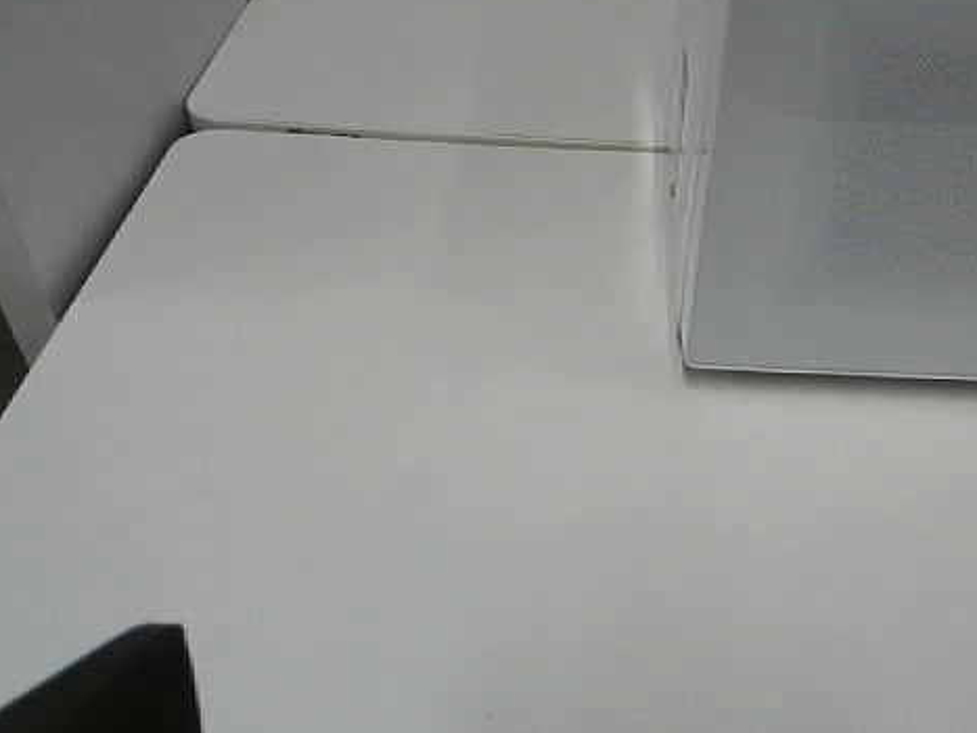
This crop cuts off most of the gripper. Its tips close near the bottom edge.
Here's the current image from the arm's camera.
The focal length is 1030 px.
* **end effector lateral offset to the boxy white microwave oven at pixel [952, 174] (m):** 0.146 right
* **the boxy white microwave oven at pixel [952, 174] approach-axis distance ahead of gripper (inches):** 13.2
